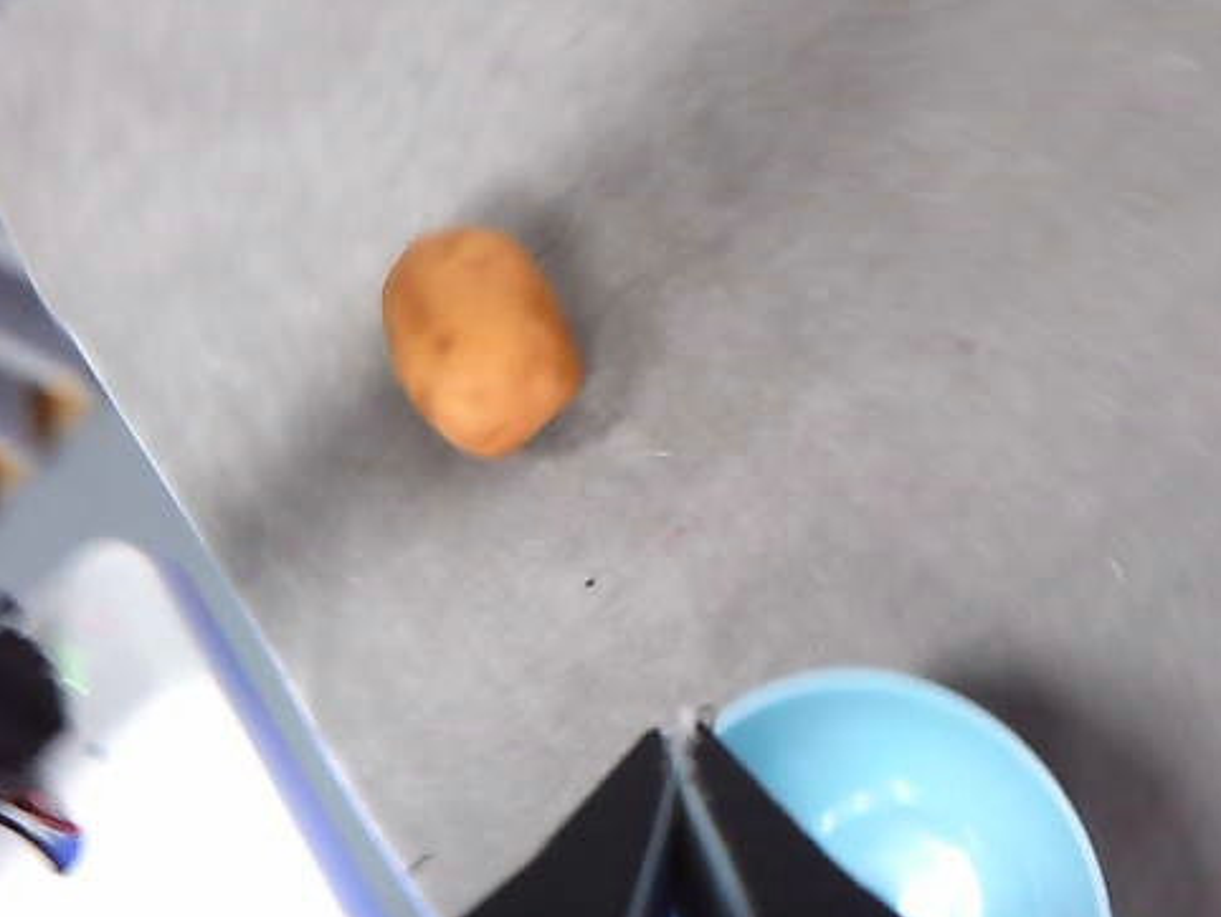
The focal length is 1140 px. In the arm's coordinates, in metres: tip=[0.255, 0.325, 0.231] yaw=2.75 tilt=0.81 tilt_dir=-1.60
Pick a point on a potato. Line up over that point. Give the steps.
Potato: at (482, 348)
Going straight down, the gripper lands at: (930, 885)
Gap right in the image ~ -0.130 m
Gap up in the image ~ 0.169 m
Image right, in the arm's axes = (cos(yaw), sin(yaw)) = (cos(2.75), sin(2.75)) = (-0.924, 0.382)
Image up, in the arm's axes = (-sin(yaw), cos(yaw)) = (-0.382, -0.924)
Move = gap right * image right + gap up * image up = -0.130 * (-0.924, 0.382) + 0.169 * (-0.382, -0.924) = (0.056, -0.206) m
Target = tip + move = (0.255, 0.325) + (0.056, -0.206) = (0.311, 0.119) m
Length of the move = sqrt(0.056**2 + (-0.206)**2) = 0.213 m
Already lined up (within 0.02 m)? 0.213 >= 0.02, so no
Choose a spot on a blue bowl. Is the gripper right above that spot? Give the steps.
Blue bowl: at (900, 776)
Going straight down, the gripper lands at: (930, 885)
Gap right in the image ~ -0.005 m
Gap up in the image ~ 0.028 m
Image right, in the arm's axes = (cos(yaw), sin(yaw)) = (cos(2.75), sin(2.75)) = (-0.924, 0.382)
Image up, in the arm's axes = (-sin(yaw), cos(yaw)) = (-0.382, -0.924)
Move = gap right * image right + gap up * image up = -0.005 * (-0.924, 0.382) + 0.028 * (-0.382, -0.924) = (-0.006, -0.028) m
Target = tip + move = (0.255, 0.325) + (-0.006, -0.028) = (0.249, 0.297) m
Length of the move = sqrt((-0.006)**2 + (-0.028)**2) = 0.029 m
Lined up (within 0.02 m)? 0.029 >= 0.02, so no
